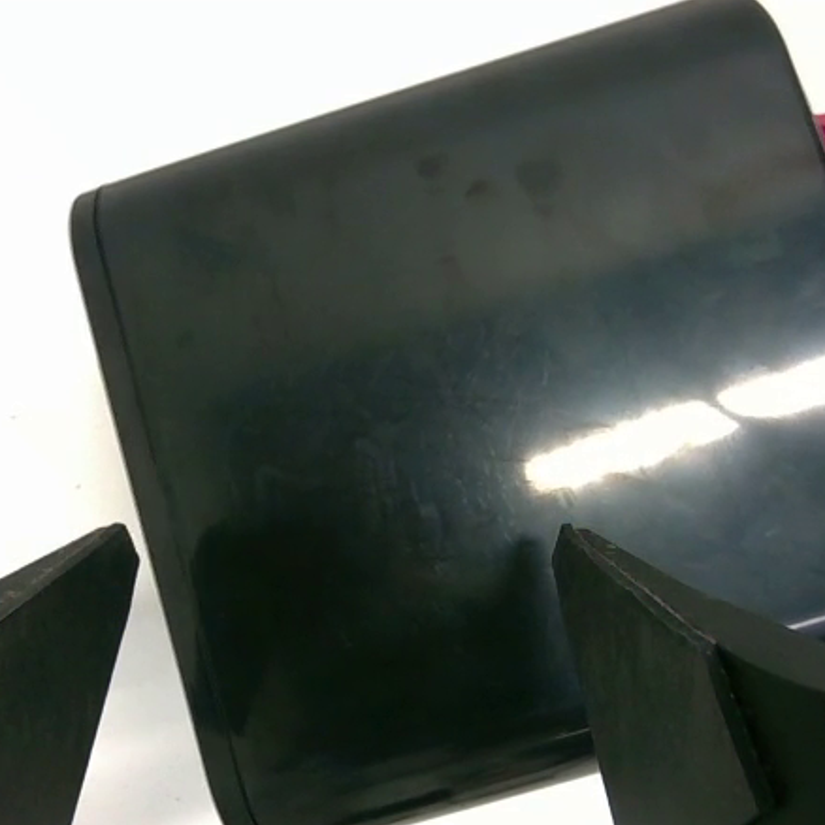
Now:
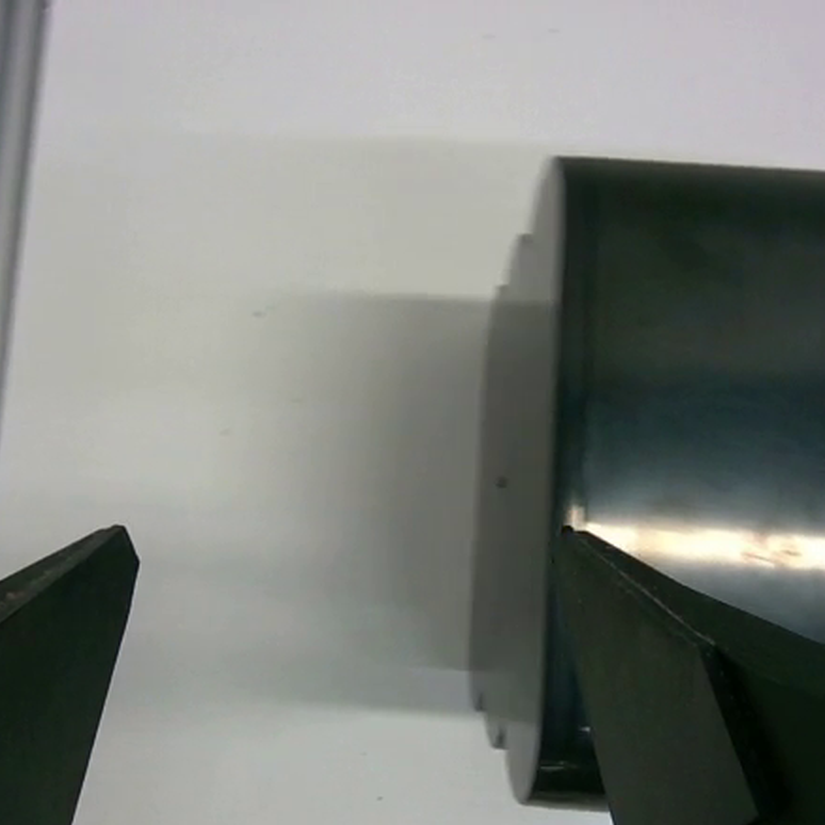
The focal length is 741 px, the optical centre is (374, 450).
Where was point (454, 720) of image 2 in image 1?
hidden
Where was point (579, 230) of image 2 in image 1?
[92, 270]
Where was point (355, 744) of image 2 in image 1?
hidden
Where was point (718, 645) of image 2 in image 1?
on the gripper
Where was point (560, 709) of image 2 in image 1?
[225, 772]
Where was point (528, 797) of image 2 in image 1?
out of view
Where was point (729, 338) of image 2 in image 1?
[275, 323]
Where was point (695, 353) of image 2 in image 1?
[245, 352]
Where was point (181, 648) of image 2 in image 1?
hidden
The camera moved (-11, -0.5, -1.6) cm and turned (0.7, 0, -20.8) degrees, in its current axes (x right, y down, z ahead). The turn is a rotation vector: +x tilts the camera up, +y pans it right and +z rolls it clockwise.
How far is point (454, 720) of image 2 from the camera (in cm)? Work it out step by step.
Match in image 1: hidden, so can't triangulate
Depth by eye ≈ 36.6 cm
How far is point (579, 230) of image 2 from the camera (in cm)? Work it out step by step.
Match in image 1: (92, 270)
Lens distortion: small
With the camera's turn undone = (92, 270) rotated by (-0.7, 0, 20.8) degrees = (173, 191)
Parallax in x = 173 - 579 = -406 px
Pixels from centre = 173 - 374 = -201 px
Depth = (focal length × move right - pixels from centre × move ahead) / parallax = (741 × (-11) - (-201) × (-1.6)) / (-406) = (-8151 - 321.6) / (-406) = -8472.6 / (-406) = 20.9 cm
